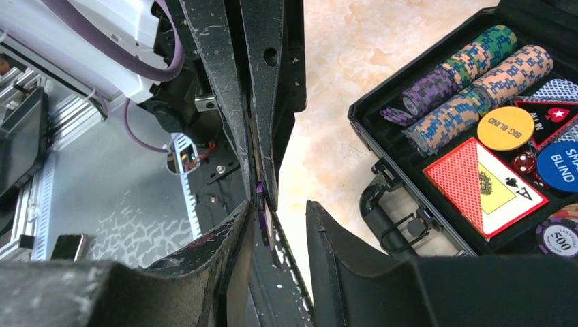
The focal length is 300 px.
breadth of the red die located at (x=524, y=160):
2.0 cm
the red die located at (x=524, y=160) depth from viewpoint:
28.6 cm
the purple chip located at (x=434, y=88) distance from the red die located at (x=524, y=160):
11.8 cm
